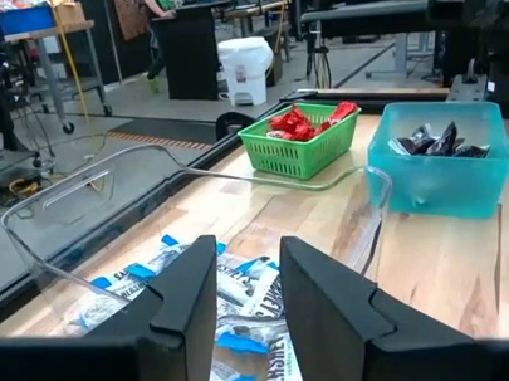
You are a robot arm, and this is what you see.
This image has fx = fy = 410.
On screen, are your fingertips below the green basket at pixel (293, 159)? Yes.
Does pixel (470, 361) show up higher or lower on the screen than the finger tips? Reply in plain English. In the picture, pixel (470, 361) appears lower than the finger tips.
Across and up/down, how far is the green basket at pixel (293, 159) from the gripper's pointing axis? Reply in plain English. Go 9.0 cm to the right and 9.2 cm down.
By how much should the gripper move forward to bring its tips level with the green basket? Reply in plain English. Approximately 39.6 cm.
